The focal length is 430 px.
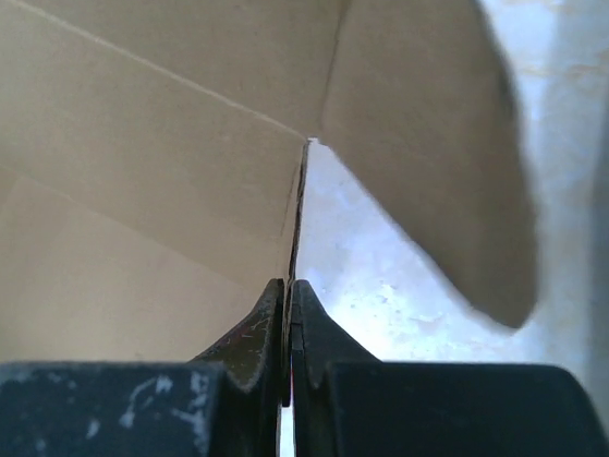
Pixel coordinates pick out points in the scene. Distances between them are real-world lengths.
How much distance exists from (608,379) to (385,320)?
0.183 metres

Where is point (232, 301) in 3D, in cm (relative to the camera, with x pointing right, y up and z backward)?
(-5.5, -5.6, -32.7)

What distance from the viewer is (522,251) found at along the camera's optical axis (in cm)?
33.5

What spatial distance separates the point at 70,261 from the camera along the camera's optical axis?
0.327m

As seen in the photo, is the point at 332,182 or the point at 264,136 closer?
the point at 264,136

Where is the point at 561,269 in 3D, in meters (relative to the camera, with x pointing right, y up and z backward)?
(0.202, -0.033, -0.336)

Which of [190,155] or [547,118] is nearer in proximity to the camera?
[190,155]

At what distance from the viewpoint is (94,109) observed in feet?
0.958

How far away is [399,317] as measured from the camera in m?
0.335

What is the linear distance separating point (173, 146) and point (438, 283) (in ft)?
0.734

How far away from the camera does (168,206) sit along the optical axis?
0.317 m

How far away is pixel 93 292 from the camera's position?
0.324 metres

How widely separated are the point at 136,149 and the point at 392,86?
0.626ft

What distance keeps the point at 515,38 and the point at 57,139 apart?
14.04 inches

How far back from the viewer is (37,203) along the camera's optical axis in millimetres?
333

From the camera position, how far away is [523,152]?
336 mm

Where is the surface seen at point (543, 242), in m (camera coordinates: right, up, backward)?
(0.187, -0.011, -0.336)

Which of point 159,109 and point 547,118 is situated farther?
point 547,118

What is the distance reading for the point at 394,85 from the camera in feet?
1.033

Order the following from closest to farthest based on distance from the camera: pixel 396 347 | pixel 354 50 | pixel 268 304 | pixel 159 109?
1. pixel 268 304
2. pixel 159 109
3. pixel 354 50
4. pixel 396 347

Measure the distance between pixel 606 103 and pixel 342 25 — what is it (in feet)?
0.706

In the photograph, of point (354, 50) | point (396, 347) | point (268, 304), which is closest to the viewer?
point (268, 304)

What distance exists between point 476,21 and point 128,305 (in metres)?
0.347
